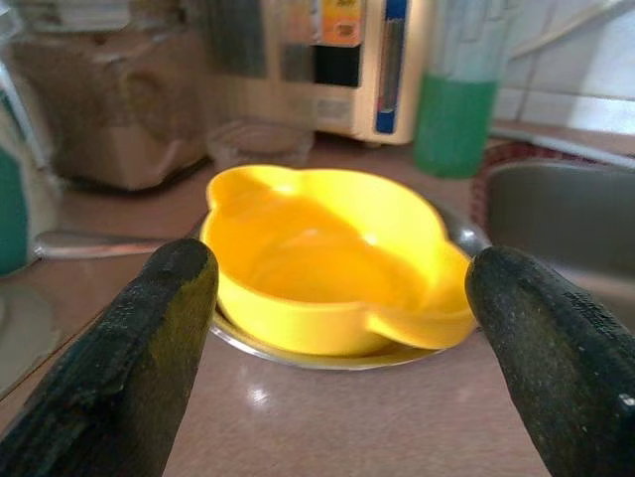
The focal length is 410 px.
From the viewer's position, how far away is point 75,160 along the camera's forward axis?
294mm

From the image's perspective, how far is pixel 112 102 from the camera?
26.0 cm

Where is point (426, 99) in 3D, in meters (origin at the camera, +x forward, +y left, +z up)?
(0.321, -0.085, 0.112)

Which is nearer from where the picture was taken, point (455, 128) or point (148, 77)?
point (148, 77)

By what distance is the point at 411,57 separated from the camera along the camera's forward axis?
309mm

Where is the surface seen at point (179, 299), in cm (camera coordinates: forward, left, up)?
(7.4, 2.6, -1.1)

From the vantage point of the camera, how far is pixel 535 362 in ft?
0.244

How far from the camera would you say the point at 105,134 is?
272 mm

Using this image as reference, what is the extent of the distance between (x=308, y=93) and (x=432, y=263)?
0.210 metres

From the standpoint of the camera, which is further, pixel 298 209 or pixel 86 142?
pixel 86 142

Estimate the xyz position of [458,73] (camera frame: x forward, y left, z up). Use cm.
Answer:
(29.7, -10.3, 12.4)

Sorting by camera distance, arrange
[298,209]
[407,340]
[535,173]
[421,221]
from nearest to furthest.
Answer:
[407,340]
[421,221]
[298,209]
[535,173]

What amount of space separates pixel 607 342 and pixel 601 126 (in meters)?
0.487

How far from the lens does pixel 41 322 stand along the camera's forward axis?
0.206 m

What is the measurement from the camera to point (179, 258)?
0.086m

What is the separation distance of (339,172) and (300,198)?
0.092 feet

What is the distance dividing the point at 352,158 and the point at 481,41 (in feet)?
0.454

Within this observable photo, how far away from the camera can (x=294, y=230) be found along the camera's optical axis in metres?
0.237

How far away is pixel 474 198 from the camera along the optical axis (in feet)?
1.063

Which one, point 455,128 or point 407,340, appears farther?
point 455,128

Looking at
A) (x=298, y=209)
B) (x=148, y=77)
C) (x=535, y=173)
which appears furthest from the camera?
(x=535, y=173)

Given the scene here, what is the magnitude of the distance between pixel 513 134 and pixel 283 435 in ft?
1.240

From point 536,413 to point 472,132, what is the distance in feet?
0.946
